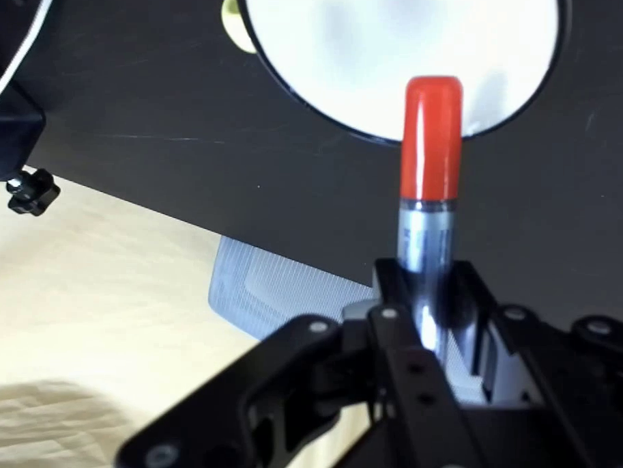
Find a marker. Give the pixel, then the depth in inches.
(432, 141), 5.8 inches
